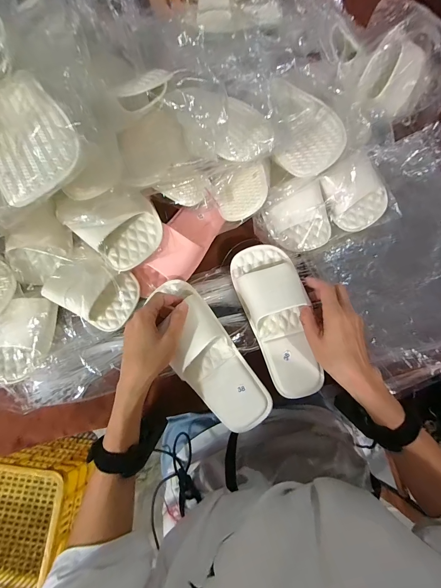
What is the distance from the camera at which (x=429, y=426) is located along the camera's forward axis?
0.696 m

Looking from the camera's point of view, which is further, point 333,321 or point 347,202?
point 347,202

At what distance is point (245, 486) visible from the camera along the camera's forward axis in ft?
1.382

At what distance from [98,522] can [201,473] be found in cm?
23.5

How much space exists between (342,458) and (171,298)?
1.327 feet

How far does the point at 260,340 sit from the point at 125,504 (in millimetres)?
263

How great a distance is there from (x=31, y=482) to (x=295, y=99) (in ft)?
4.933

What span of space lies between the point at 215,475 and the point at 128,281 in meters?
0.359

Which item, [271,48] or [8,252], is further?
[271,48]

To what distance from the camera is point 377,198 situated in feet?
1.563

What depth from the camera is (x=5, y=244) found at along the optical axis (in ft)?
1.400

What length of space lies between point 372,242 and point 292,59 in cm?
34.2

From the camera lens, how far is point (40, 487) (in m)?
1.079

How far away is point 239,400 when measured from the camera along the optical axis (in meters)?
0.395

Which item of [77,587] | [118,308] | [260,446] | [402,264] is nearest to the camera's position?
[77,587]

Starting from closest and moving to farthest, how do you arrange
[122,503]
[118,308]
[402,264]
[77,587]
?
[77,587] → [122,503] → [118,308] → [402,264]

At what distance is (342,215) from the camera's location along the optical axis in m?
0.476

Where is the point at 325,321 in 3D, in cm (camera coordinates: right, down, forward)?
(13.3, 3.5, 35.8)

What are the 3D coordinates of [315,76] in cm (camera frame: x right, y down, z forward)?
(14.8, -34.1, 43.7)

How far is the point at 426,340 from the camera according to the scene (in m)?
0.425

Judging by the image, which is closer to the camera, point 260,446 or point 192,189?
point 192,189

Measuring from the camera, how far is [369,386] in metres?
0.335

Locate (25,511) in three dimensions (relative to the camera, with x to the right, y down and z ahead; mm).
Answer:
(-748, 832, 1047)
